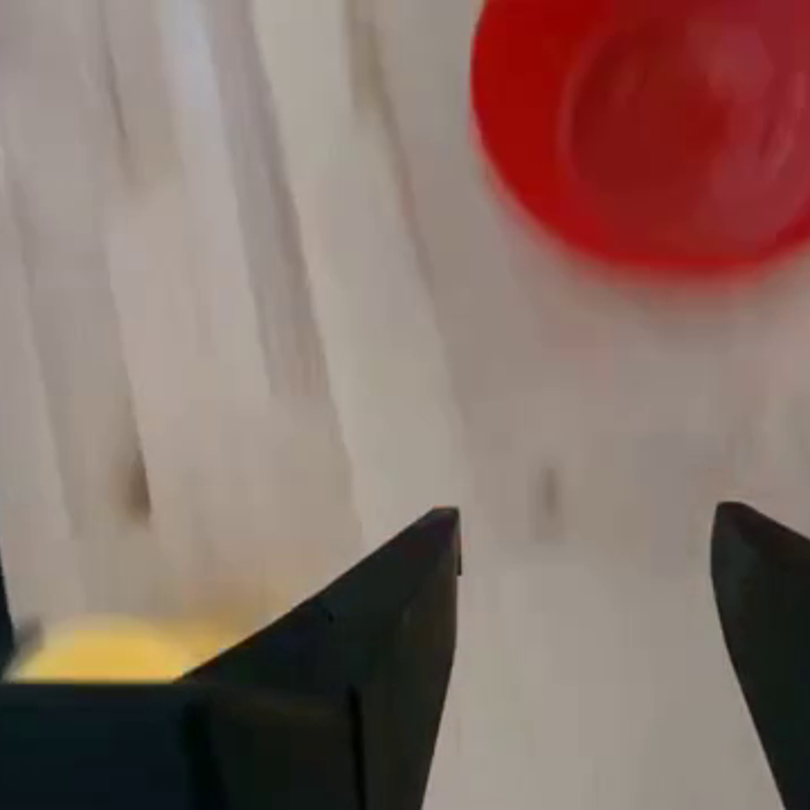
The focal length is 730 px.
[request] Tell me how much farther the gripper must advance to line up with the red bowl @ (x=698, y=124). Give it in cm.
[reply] roughly 14.7 cm
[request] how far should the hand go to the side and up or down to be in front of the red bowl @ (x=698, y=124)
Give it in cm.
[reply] right: 4.8 cm and up: 5.9 cm
